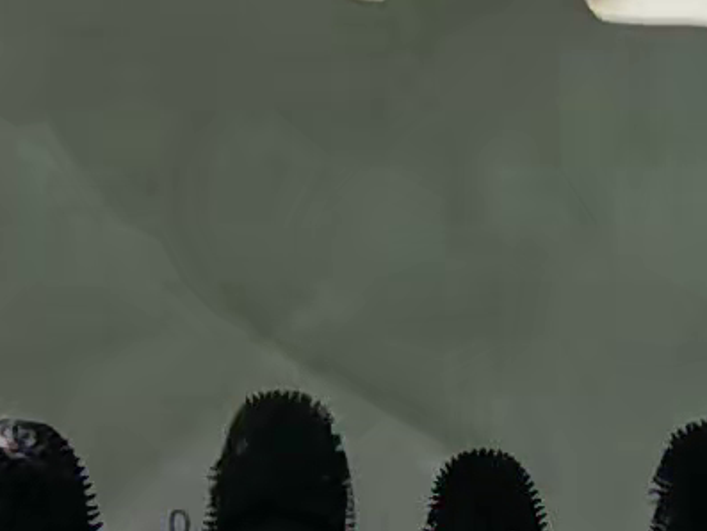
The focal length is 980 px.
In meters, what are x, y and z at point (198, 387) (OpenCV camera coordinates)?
(-0.074, 0.061, 0.492)

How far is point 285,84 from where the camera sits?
493 millimetres

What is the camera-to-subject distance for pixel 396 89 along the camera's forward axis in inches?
20.19

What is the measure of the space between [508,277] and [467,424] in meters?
0.09

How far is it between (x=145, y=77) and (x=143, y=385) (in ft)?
0.48

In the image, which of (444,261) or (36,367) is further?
(444,261)

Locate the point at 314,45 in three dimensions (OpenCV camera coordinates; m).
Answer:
(-0.017, -0.109, 0.496)

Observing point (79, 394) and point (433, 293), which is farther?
point (433, 293)

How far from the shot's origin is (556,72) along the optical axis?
54.1cm

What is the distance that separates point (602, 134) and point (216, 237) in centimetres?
23.0

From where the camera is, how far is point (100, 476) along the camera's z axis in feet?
1.58

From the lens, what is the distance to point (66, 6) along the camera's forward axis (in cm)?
45.9

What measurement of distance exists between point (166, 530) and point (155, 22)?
245 mm

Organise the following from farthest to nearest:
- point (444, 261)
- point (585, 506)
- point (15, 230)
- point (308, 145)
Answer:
point (585, 506), point (444, 261), point (308, 145), point (15, 230)

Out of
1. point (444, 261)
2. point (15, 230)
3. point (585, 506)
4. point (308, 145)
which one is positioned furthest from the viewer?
point (585, 506)

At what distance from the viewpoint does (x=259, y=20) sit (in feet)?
1.60

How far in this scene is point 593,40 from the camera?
0.55 meters

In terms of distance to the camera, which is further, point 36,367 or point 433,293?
point 433,293

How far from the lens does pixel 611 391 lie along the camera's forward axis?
1.911ft

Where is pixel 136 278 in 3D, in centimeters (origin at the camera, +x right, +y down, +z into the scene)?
(-10.0, 0.7, 47.9)

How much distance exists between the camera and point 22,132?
458mm

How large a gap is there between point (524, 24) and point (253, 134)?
0.535 feet

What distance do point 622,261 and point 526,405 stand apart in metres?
0.10
